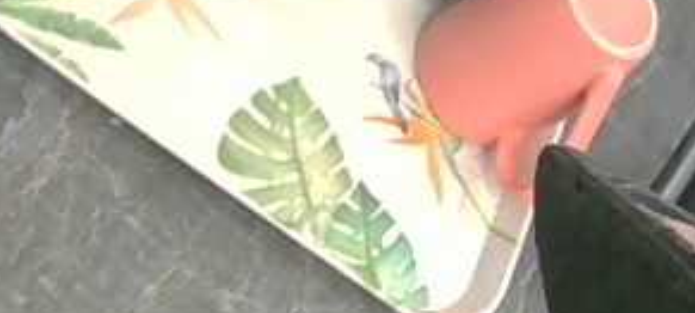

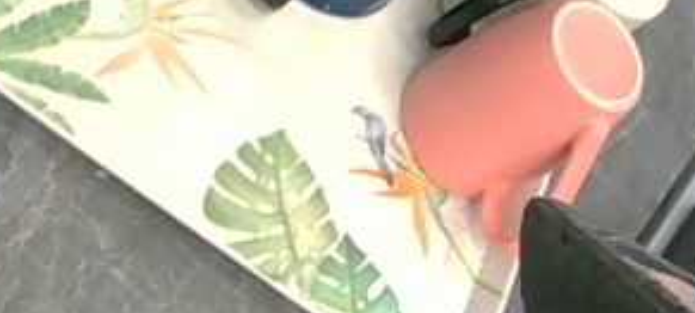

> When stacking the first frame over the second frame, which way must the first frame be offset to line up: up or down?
down
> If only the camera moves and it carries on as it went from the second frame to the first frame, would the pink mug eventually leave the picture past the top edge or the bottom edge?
the top edge
